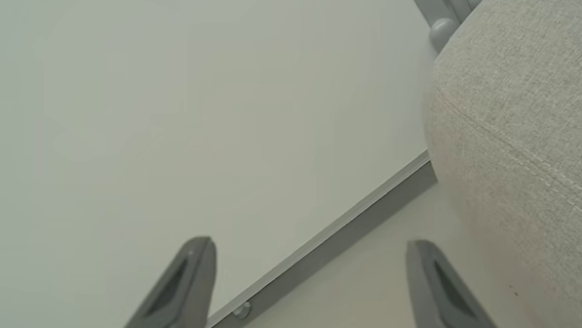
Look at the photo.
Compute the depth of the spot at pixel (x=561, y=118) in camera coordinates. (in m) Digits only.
0.272
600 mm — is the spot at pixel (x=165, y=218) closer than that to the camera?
no
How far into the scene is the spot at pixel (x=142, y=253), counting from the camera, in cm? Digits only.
79.4
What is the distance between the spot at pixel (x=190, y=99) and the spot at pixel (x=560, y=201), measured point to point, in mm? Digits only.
541
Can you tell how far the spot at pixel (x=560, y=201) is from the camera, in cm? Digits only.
25.7
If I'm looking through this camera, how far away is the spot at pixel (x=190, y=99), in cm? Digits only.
70.1
